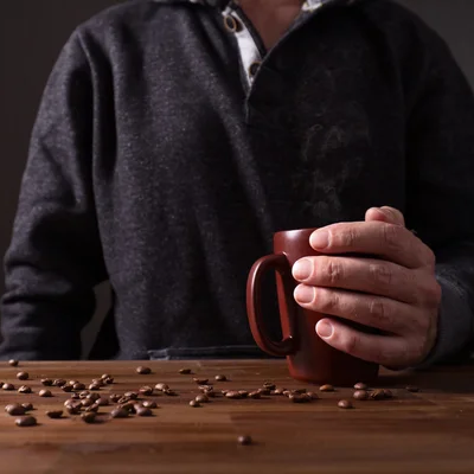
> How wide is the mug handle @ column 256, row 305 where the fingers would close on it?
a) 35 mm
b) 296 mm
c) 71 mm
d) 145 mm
a
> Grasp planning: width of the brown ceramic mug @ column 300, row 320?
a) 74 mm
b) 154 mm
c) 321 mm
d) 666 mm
a
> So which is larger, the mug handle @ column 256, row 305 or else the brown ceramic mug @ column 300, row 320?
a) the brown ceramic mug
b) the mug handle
a
